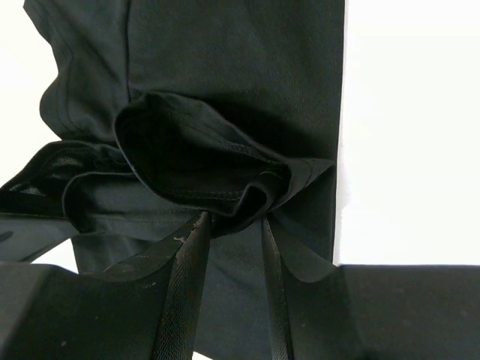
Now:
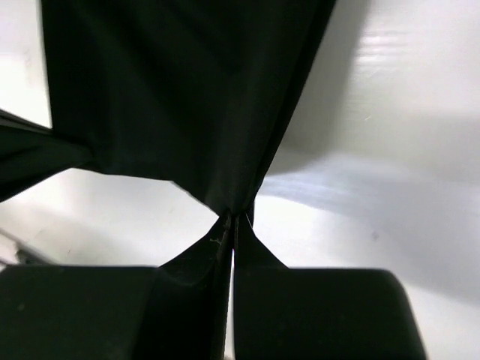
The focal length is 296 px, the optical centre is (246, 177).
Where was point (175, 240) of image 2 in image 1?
out of view
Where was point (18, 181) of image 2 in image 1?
moved
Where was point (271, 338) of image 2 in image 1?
on the gripper
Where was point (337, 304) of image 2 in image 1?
on the gripper
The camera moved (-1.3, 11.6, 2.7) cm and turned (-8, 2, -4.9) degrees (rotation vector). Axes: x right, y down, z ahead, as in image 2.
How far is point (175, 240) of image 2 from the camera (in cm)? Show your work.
Match in image 1: out of view, so can't triangulate
Depth by eye ≈ 28.5 cm
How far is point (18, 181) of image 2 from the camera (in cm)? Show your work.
Match in image 1: it moved, so can't triangulate
Depth by eye ≈ 21.2 cm
